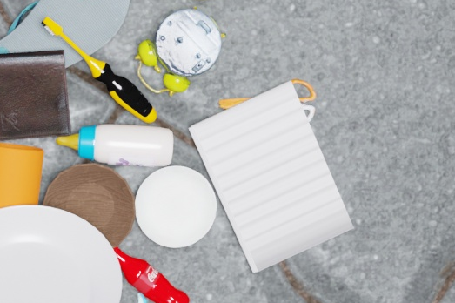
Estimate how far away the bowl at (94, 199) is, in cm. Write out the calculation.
Edge pixels: (53, 179), (132, 228)
Real size across the view ≈ 11.8 cm
Size in pixels = √((132 − 53)² + (228 − 179)²) = 93 px
Focal length ≈ 800 px
Depth = focal length × real size / size in pixels = 800 × 11.8 / 93 = 101.5 cm
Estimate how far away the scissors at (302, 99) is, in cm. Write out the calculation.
Edge pixels: (219, 100), (315, 111)
Real size across the view ≈ 12.4 cm
Size in pixels = √((315 − 219)² + (111 − 100)²) = 97 px
Depth = focal length × real size / size in pixels = 800 × 12.4 / 97 = 102.3 cm
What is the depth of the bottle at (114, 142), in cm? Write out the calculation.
Edge pixels: (55, 140), (173, 147)
Real size across the view ≈ 14.8 cm
Size in pixels = √((173 − 55)² + (147 − 140)²) = 118 px
Depth = focal length × real size / size in pixels = 800 × 14.8 / 118 = 100.3 cm
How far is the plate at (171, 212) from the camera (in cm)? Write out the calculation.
Edge pixels: (175, 165), (175, 248)
Real size across the view ≈ 10.7 cm
Size in pixels = 248 − 165 = 83 px
Depth = focal length × real size / size in pixels = 800 × 10.7 / 83 = 103.1 cm
